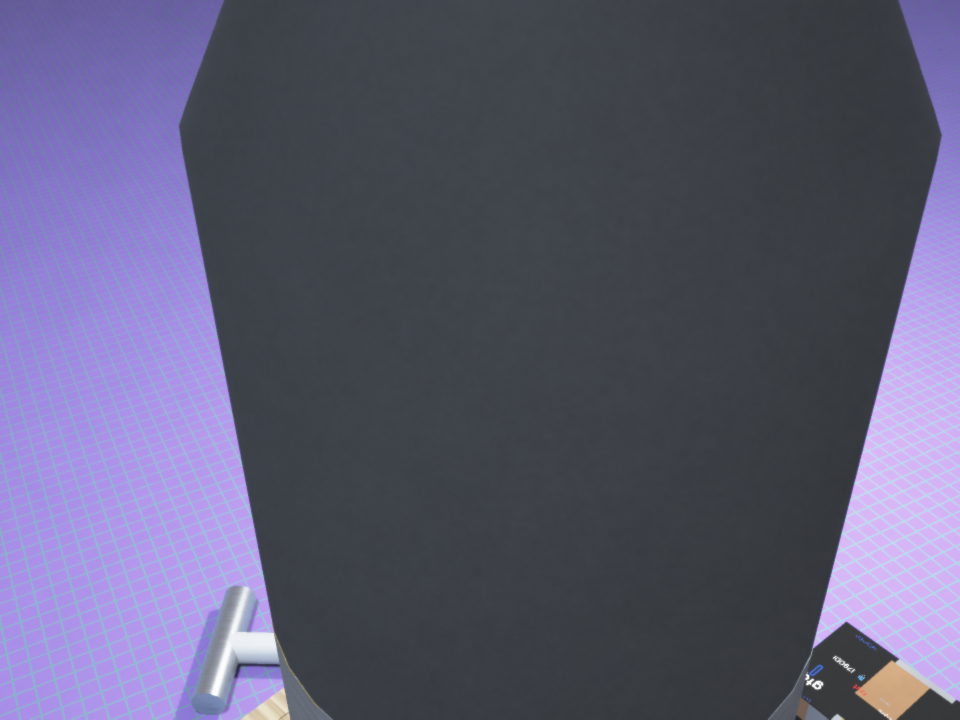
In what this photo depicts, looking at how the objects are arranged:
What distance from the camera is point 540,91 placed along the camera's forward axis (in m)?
0.088

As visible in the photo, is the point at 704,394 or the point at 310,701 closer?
the point at 704,394

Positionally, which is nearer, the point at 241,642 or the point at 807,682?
the point at 807,682

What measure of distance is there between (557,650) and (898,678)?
76.2 centimetres

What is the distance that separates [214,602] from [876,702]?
54.3cm

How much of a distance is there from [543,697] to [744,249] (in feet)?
0.198

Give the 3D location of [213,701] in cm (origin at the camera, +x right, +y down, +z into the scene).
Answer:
(-20.5, 26.3, 80.1)

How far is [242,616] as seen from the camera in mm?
863

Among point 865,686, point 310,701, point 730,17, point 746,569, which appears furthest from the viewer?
point 865,686

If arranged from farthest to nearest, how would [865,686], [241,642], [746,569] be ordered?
[241,642], [865,686], [746,569]

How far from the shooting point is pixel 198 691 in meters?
0.799

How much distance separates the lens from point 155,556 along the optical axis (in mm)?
951

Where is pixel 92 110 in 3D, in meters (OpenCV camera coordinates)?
(-0.693, -0.446, 1.858)

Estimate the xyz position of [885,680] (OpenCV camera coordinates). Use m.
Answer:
(0.305, 0.241, 0.782)

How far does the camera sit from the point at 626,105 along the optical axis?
0.288 feet

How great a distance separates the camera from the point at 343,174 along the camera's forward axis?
3.68 inches

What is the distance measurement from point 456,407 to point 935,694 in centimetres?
79.2

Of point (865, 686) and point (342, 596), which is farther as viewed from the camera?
point (865, 686)

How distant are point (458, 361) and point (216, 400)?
3.572 ft

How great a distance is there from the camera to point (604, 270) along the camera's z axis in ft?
0.293

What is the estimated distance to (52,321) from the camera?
1283 millimetres

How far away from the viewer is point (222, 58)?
0.351 ft

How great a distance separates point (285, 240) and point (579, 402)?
0.103 feet
